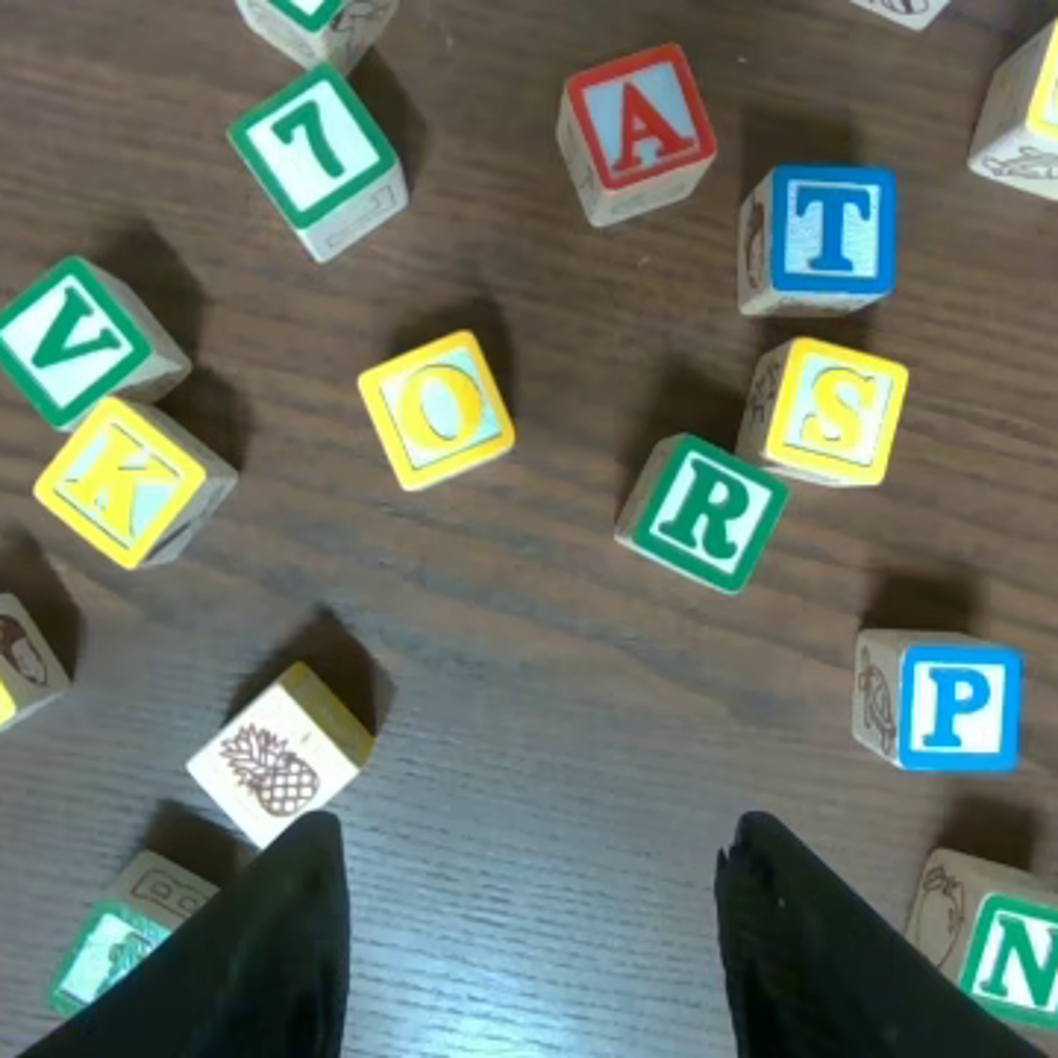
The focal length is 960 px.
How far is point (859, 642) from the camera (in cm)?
25.8
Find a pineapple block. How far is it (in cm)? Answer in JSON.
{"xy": [289, 753], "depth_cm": 22.4}
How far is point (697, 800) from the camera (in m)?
0.260
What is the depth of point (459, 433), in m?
0.224
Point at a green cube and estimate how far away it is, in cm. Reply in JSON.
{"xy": [700, 515], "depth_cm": 22.7}
